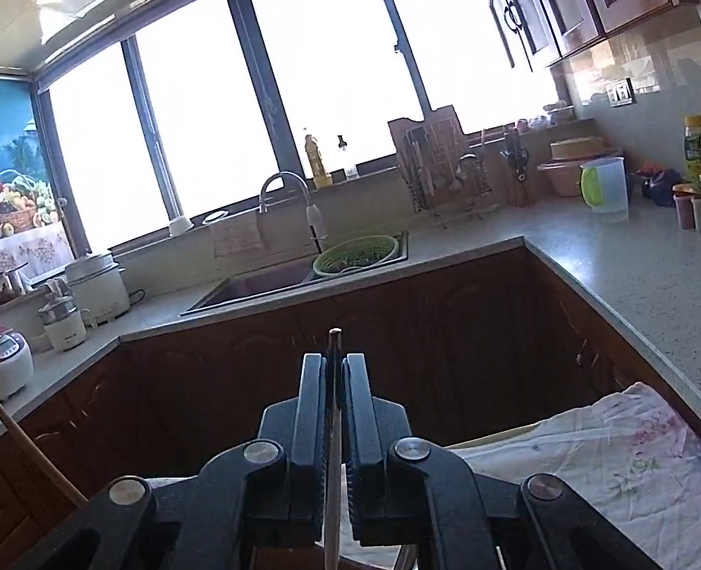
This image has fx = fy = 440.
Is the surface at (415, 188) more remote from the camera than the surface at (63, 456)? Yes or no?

Yes.

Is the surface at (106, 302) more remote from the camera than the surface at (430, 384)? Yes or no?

Yes.

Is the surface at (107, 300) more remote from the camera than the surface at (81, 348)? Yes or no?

Yes.

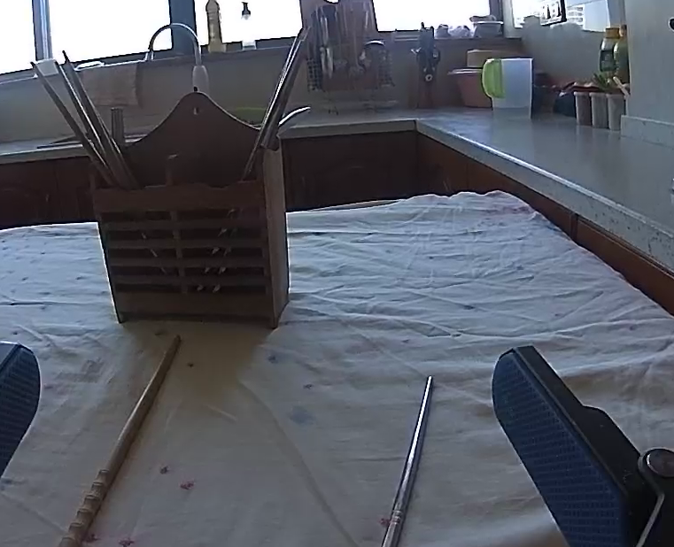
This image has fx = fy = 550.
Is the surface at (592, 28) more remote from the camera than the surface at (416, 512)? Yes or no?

Yes.

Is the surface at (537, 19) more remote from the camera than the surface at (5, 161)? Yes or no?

Yes.

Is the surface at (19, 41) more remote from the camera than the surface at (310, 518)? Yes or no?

Yes.

